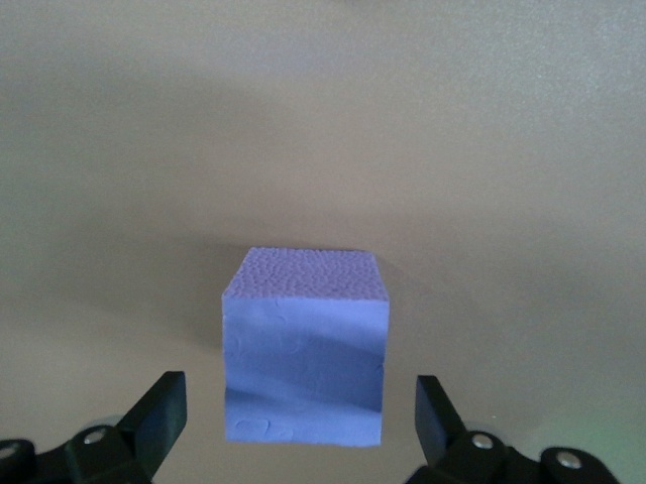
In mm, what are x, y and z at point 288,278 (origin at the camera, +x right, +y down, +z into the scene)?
(-15, 12, 151)

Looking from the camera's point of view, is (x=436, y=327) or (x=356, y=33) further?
(x=436, y=327)

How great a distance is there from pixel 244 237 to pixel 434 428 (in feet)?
0.38

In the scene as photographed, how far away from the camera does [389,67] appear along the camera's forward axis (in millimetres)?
155

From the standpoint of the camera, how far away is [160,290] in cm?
20.3

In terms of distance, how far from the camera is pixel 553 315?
196 millimetres

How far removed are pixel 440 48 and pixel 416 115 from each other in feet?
0.09

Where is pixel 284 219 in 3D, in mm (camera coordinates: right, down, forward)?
(-20, -13, 183)

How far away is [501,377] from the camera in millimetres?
214

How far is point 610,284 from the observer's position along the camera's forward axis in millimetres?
188

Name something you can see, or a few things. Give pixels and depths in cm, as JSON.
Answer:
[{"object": "purple block", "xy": [305, 348], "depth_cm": 13.7}]

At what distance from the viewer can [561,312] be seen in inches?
7.68

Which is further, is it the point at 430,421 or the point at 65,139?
the point at 65,139

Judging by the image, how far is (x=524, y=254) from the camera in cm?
18.4

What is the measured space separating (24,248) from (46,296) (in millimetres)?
29

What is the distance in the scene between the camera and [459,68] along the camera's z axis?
0.15 m

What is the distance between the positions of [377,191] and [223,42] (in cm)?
8.8

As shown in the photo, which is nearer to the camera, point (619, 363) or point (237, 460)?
point (619, 363)
